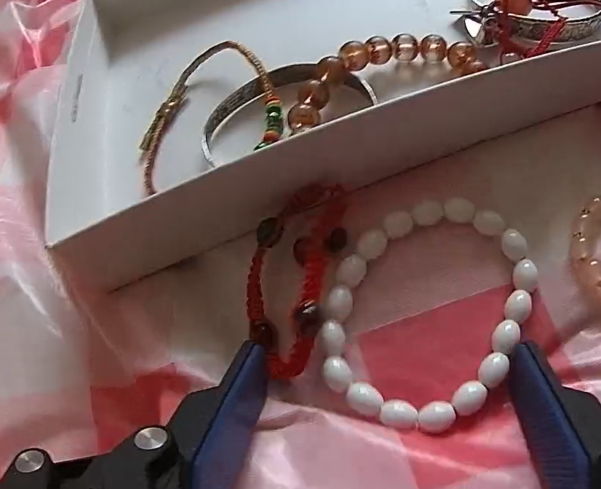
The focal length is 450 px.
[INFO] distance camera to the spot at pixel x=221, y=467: 0.086 m
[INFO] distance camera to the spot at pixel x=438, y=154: 0.142 m
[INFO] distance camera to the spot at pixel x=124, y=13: 0.231 m
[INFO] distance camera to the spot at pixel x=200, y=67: 0.200 m
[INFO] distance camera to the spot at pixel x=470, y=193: 0.135 m
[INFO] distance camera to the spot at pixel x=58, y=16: 0.330 m
